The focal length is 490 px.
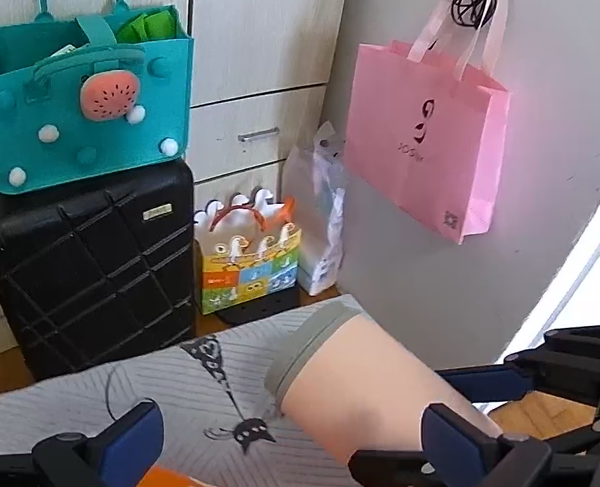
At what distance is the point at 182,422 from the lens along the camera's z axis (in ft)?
0.848

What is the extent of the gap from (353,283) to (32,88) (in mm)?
886

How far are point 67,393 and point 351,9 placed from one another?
0.946m

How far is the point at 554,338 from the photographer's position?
21.4 cm

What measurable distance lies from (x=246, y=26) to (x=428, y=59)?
342mm

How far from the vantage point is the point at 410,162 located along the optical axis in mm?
822

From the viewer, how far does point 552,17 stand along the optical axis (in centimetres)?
59.4

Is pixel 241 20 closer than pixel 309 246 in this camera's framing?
Yes

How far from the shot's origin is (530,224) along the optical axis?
721 mm

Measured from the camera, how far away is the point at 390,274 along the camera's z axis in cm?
106.5

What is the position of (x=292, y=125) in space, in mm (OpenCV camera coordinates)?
(-16, -270, 1103)

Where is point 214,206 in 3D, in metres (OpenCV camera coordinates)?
(-0.193, -0.085, 1.108)

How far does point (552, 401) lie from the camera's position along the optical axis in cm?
115.5

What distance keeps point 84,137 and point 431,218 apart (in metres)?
0.552

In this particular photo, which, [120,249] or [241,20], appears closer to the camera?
[120,249]

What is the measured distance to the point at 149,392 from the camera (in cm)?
26.8

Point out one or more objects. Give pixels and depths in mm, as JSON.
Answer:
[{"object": "white patterned tablecloth", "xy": [18, 436], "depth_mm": 228}, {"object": "pink paper bag", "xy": [427, 146], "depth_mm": 781}, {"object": "teal felt bag", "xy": [84, 113], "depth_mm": 567}, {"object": "black suitcase", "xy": [90, 271], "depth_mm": 714}]

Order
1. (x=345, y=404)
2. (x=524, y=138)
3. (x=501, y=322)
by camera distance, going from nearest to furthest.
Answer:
(x=345, y=404) → (x=524, y=138) → (x=501, y=322)
